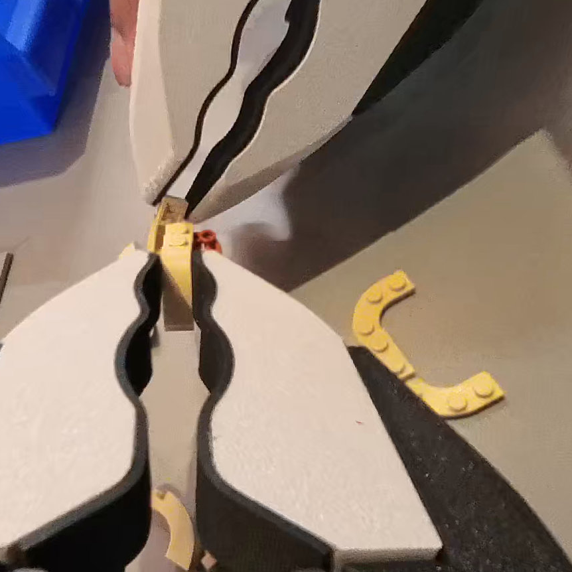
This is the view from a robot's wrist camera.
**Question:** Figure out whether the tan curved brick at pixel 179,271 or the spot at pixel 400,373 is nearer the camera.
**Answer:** the tan curved brick at pixel 179,271

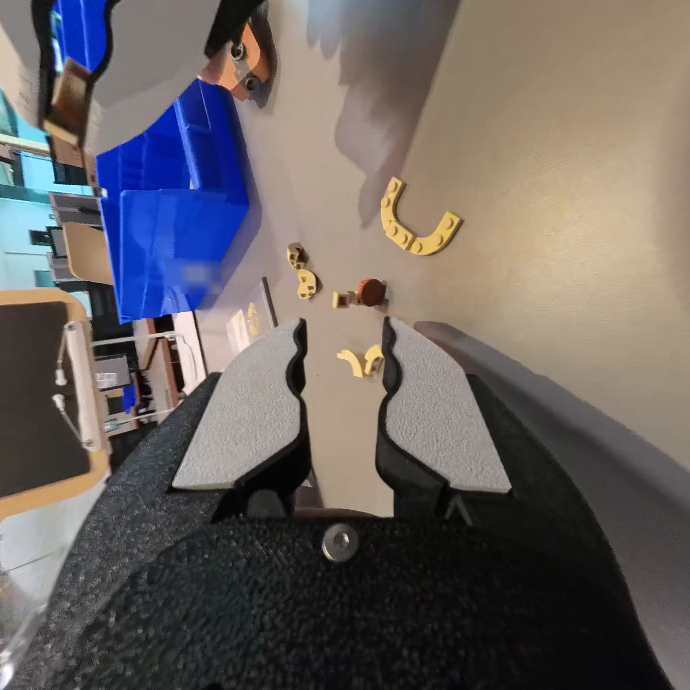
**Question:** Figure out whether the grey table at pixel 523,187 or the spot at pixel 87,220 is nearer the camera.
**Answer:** the grey table at pixel 523,187

